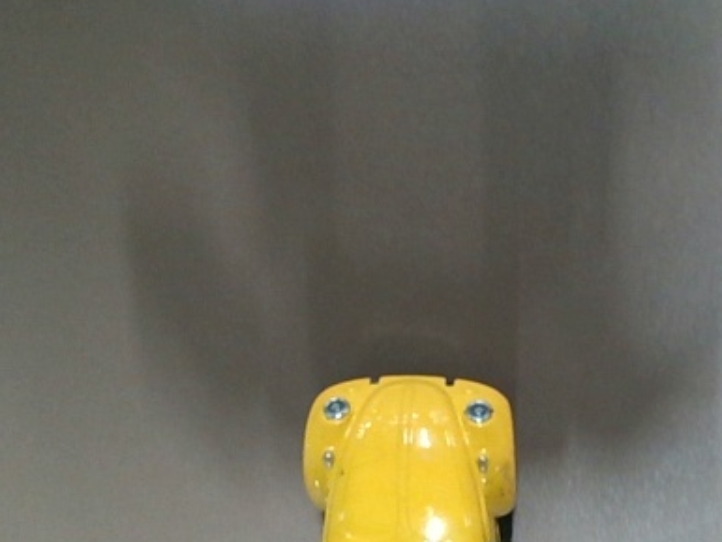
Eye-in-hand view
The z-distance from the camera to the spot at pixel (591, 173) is 155 mm.
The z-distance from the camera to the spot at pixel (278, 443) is 186 mm.
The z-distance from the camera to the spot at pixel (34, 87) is 194 mm.
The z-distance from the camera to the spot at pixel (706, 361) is 154 mm.
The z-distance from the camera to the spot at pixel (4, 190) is 200 mm.
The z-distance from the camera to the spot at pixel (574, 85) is 154 mm.
